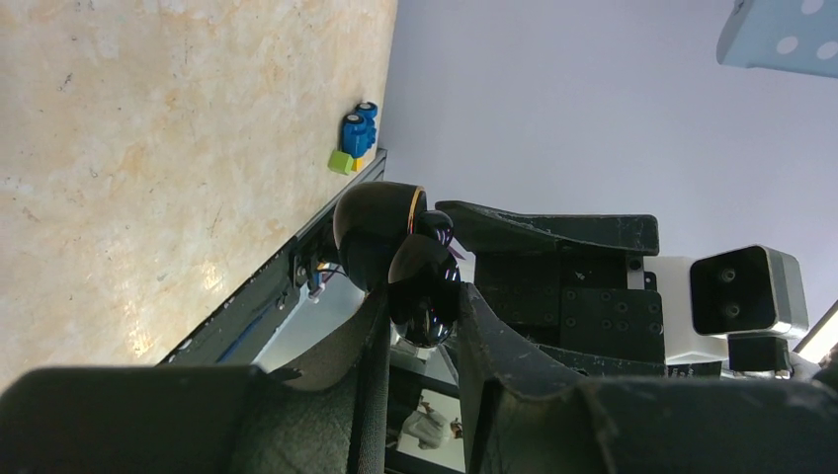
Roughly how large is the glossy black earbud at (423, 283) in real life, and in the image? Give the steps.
Physical size ≈ 3.5 cm
Edge pixels: (421, 347), (426, 236)
Size in pixels = √((426 - 421)² + (347 - 236)²) = 111 px
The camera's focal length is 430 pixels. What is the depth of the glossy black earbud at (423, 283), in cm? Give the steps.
Distance from the camera = focal length × physical size / size in pixels = 430 × 3.5 / 111 = 13.6 cm
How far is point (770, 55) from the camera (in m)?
0.51
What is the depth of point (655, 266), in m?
0.24
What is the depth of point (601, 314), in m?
0.23
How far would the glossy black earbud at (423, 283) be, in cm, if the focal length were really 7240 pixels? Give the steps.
Distance from the camera = focal length × physical size / size in pixels = 7240 × 3.5 / 111 = 228.3 cm
